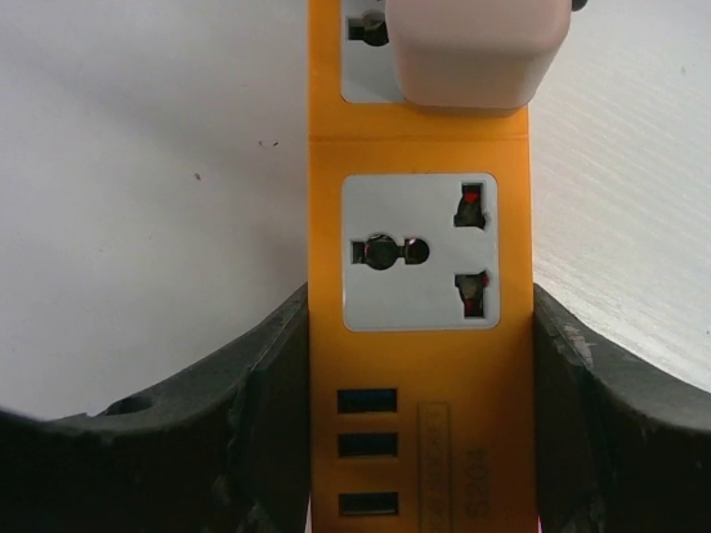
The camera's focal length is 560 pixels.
(1) how far from the free white outlet located at (410, 294) are the gripper tips right now
Solution: 3.4 centimeters
(2) Looking at this frame, how far are the fingertips from the orange socket strip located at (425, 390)?
Solution: 3.8 centimeters
